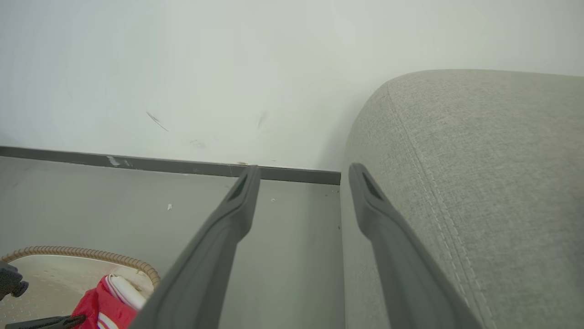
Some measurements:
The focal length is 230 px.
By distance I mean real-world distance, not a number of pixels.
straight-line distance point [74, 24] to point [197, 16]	20.2 centimetres
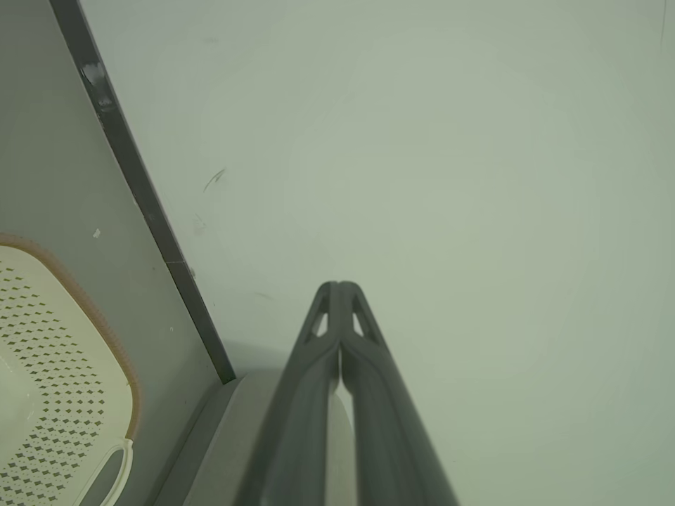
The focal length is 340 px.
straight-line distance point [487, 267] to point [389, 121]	31.4 centimetres
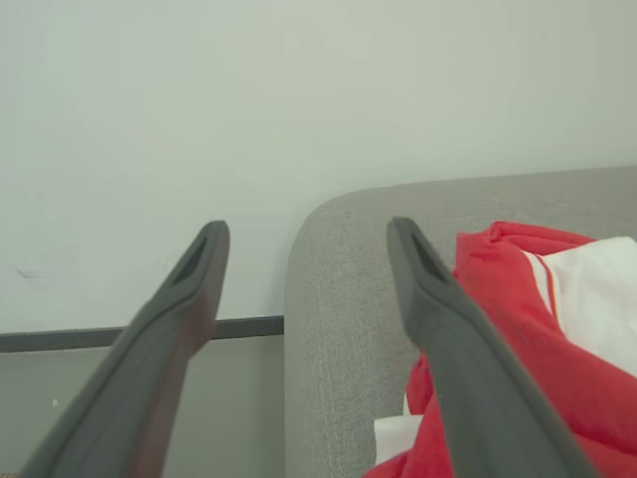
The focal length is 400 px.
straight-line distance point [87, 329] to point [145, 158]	28.6 centimetres
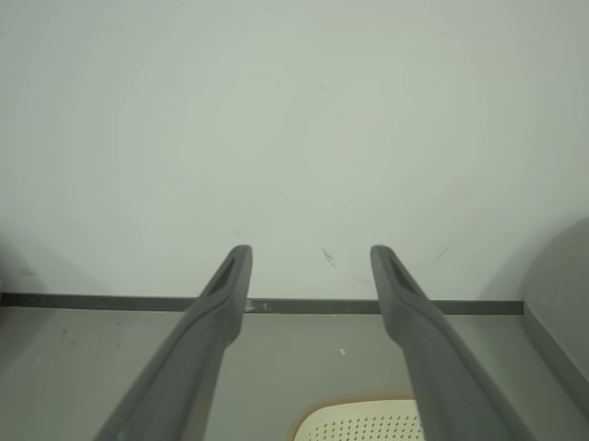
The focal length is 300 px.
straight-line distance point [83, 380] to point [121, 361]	7.6 centimetres
